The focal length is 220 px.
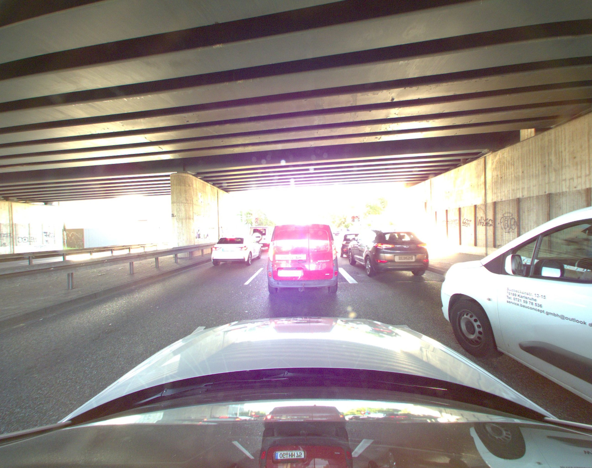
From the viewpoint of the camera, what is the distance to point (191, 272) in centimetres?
866

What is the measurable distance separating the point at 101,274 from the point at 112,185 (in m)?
12.2

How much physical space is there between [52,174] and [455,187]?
25.1 m

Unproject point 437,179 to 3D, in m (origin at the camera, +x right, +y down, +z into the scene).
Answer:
(8.57, -3.28, 13.87)

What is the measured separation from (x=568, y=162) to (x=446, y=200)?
5972mm

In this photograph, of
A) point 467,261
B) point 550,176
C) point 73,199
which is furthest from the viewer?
point 73,199

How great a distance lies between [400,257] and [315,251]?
3.12 metres

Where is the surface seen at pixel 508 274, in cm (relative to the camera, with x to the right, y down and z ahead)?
(216, 43, 229)

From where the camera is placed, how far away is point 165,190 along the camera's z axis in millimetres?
18860

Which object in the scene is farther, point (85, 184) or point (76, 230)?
point (76, 230)

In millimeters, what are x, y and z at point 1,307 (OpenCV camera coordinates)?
(-5728, 1413, 4255)

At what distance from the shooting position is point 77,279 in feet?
22.4

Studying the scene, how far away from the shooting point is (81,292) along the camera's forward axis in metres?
5.19

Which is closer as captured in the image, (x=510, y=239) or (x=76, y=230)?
(x=510, y=239)

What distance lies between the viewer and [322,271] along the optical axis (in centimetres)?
519

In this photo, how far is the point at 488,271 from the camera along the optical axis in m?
2.52

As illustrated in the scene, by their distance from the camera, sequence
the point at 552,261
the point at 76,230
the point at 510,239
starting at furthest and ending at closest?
the point at 76,230 → the point at 510,239 → the point at 552,261

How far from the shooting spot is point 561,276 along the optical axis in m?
1.92

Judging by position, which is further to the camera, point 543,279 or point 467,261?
point 467,261

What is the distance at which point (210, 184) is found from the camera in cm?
1550

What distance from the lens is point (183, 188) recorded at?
12.4m

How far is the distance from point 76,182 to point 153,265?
39.9ft

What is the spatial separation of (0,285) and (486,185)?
15.6m
